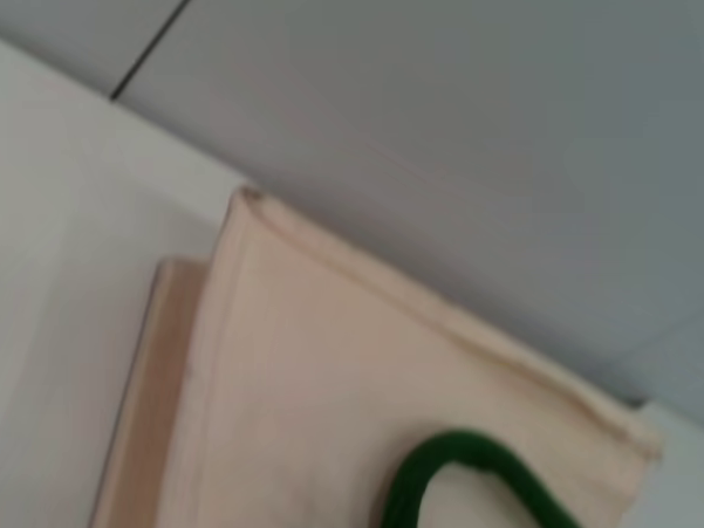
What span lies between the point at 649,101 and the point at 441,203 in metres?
0.116

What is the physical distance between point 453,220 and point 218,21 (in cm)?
17.0

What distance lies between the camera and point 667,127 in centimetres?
36.8

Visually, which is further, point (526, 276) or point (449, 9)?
point (526, 276)

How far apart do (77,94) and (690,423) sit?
51.0cm

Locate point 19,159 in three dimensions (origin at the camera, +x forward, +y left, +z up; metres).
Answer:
(0.296, 0.136, 0.043)

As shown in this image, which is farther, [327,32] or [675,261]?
[675,261]

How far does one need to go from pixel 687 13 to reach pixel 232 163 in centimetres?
22.7

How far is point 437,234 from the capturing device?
0.417m

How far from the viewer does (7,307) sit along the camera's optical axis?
0.259m

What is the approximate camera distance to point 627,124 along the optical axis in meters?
0.366

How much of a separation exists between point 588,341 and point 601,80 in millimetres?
211

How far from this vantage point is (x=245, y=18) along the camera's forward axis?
0.314 m

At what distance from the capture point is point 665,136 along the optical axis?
14.65 inches

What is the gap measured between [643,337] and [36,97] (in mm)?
401

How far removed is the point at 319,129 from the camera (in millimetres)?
360

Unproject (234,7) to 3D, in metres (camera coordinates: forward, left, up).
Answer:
(0.311, 0.050, 0.110)

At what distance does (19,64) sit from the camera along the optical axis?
32.4 cm

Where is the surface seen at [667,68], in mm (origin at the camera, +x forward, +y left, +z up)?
(344, -150, 93)

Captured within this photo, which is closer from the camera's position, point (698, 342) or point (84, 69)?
point (84, 69)

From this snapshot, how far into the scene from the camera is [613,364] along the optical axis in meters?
0.515
